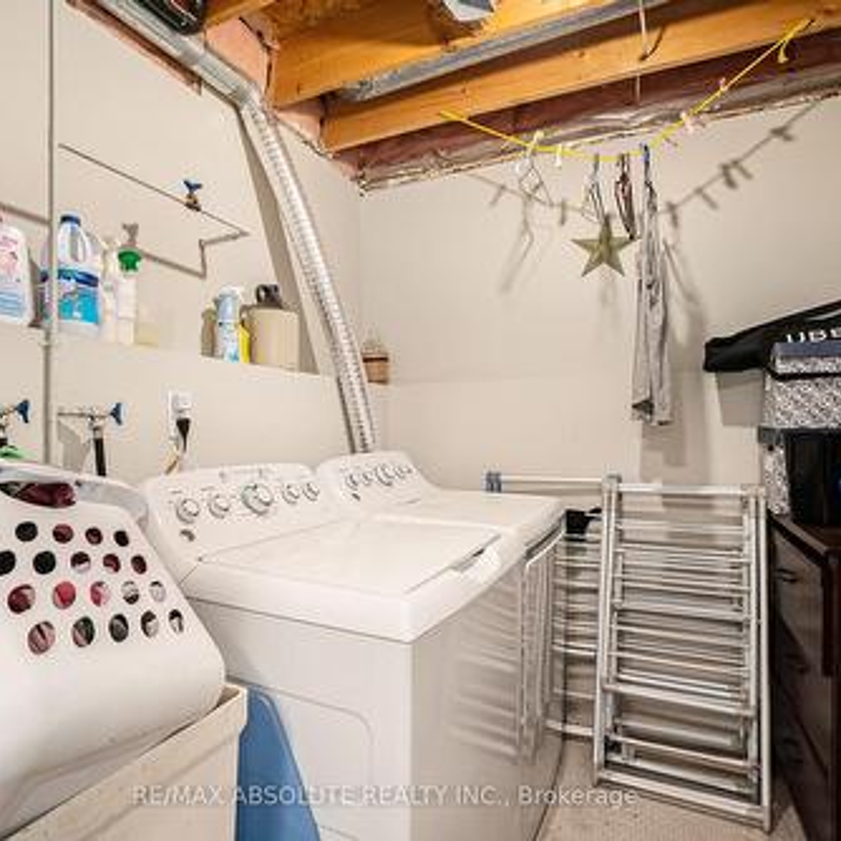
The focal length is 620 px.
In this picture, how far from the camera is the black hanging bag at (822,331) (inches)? Approximately 66.2 inches.
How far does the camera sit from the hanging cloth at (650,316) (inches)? 70.9 inches, roughly.
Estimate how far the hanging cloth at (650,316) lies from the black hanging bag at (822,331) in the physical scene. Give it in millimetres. About 435 millimetres.
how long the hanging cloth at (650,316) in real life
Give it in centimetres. About 80.9 centimetres, I think.
